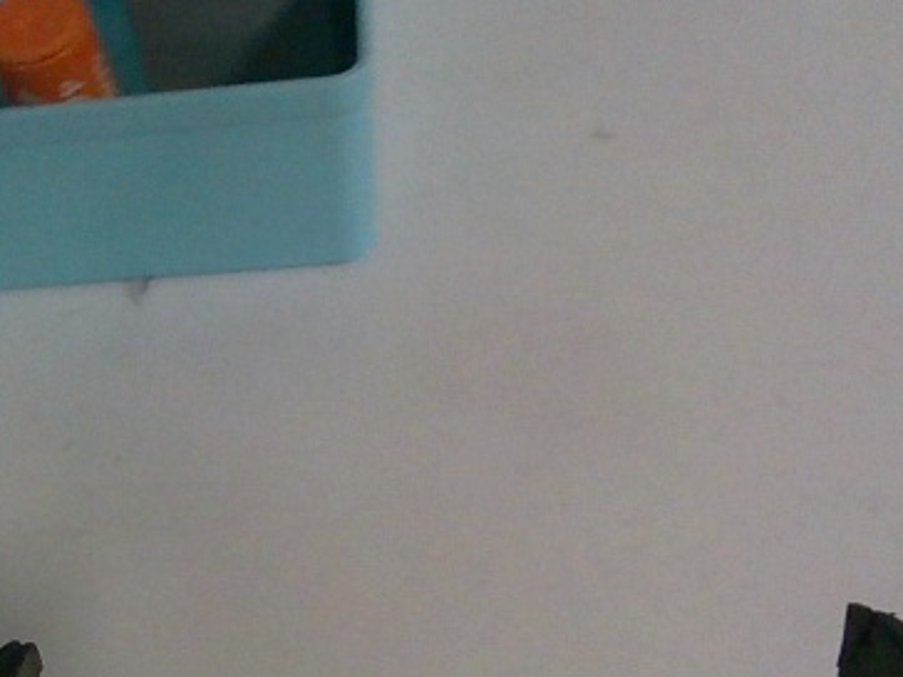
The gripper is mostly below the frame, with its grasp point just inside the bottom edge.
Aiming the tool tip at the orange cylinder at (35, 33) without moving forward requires 123 millimetres left and 10 millimetres up.
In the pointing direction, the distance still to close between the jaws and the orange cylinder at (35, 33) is 340 millimetres.
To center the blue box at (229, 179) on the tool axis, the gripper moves 43 millimetres left and 34 millimetres down.
